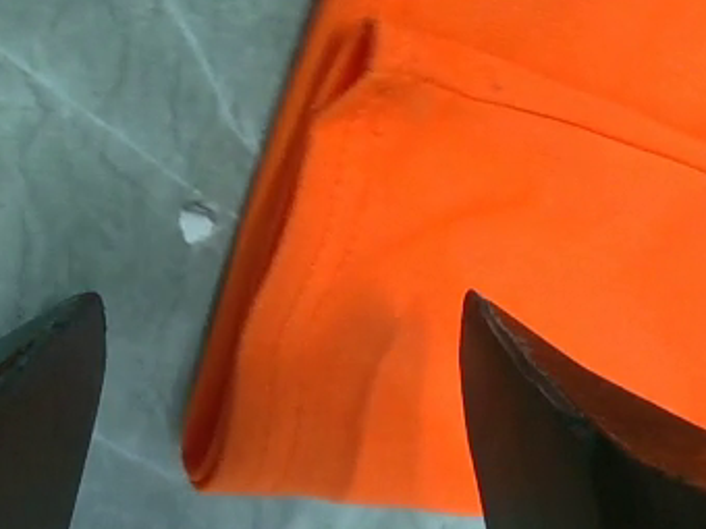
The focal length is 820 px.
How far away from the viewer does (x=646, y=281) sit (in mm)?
199

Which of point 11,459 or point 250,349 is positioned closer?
point 11,459

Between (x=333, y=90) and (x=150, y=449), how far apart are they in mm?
82

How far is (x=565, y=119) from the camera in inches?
6.88

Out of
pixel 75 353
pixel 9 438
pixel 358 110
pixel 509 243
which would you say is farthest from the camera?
pixel 509 243

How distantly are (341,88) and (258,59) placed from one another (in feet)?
0.054

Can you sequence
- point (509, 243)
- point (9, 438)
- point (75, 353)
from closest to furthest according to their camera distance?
point (9, 438)
point (75, 353)
point (509, 243)

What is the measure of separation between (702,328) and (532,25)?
95 millimetres

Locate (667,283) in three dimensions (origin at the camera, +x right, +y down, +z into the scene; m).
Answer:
(0.076, 0.004, 0.202)

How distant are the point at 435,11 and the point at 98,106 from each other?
0.215 ft

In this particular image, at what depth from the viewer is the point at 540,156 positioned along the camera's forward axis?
17.6cm

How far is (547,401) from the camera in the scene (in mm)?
97

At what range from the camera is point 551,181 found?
0.179 metres

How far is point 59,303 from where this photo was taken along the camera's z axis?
15.0 cm

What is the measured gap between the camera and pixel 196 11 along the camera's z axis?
0.463ft

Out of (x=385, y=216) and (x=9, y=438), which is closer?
(x=9, y=438)

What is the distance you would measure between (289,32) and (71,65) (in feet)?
0.131

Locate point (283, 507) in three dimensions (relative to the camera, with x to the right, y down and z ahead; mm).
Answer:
(-16, 55, 187)

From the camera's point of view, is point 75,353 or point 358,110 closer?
point 75,353

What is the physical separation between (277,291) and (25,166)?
5.3 centimetres

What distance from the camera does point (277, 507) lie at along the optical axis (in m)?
0.187

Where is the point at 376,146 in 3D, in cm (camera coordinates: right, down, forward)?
(0.5, -2.3, 16.0)

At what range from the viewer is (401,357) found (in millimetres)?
182
